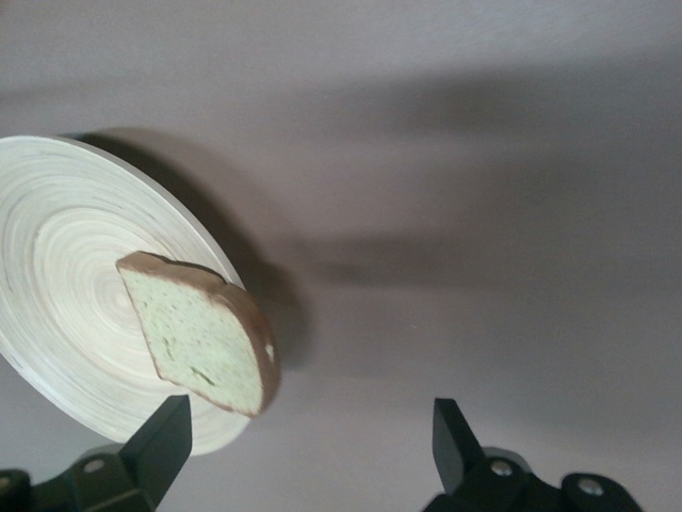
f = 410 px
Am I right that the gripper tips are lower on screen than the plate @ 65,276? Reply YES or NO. YES.
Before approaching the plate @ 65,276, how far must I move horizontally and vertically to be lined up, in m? 0.242 m to the left, 0.018 m up.
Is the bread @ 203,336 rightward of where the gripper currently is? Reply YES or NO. NO.
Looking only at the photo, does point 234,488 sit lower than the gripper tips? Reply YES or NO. YES.
